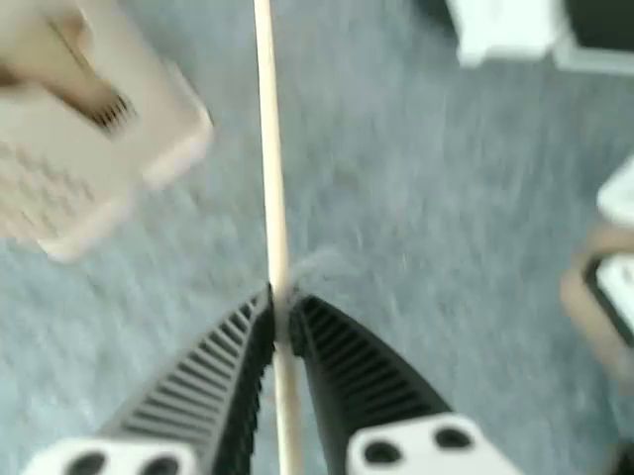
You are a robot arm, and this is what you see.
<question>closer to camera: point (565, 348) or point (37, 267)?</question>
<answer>point (565, 348)</answer>
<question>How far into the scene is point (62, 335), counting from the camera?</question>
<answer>roughly 25.5 cm</answer>
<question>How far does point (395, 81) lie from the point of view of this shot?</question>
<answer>roughly 26.4 cm</answer>
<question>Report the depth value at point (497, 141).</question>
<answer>roughly 25.0 cm</answer>
